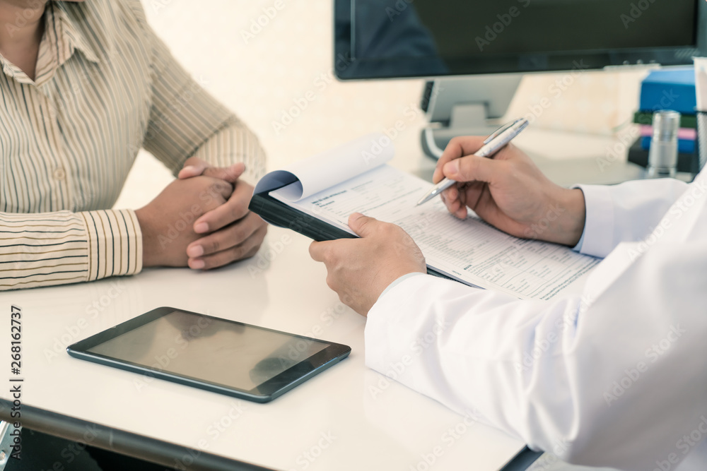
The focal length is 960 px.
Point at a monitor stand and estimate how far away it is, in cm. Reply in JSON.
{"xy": [464, 107], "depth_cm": 125.8}
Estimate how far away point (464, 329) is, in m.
0.690
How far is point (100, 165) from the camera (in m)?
1.066
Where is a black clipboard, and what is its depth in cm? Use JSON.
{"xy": [301, 222], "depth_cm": 83.3}
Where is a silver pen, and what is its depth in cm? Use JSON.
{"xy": [483, 152], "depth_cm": 92.3}
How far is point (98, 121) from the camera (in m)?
1.051
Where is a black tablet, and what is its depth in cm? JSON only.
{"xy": [211, 354], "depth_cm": 73.3}
